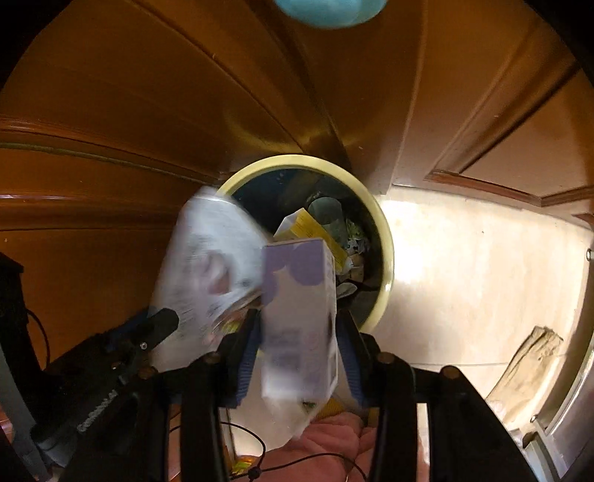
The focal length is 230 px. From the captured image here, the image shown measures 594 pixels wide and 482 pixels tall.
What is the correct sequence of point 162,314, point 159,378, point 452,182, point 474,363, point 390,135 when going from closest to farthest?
point 159,378 → point 162,314 → point 390,135 → point 452,182 → point 474,363

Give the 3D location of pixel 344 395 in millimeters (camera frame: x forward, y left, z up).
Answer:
(446, -115, -367)

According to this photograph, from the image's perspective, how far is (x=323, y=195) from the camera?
0.348 meters

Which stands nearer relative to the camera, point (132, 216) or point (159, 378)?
point (159, 378)

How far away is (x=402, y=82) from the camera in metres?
0.085

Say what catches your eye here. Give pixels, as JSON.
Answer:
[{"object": "crumpled brown bag", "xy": [527, 367]}, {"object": "metal-edged appliance", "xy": [580, 371]}, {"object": "light blue knob", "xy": [326, 10]}]

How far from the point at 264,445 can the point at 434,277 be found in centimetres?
73.0

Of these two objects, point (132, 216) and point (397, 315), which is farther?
point (397, 315)

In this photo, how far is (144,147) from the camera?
0.726ft

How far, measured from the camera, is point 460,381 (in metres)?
0.050

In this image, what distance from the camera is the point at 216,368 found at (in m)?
0.067

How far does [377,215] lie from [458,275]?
317 mm

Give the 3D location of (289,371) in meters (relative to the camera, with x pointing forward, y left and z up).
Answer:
(0.095, 0.004, -0.062)

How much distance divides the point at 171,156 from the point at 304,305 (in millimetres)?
287

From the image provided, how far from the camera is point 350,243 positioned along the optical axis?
39.2 cm

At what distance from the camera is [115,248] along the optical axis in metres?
0.269

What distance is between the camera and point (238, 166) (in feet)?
1.066

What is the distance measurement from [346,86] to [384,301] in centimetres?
18.9
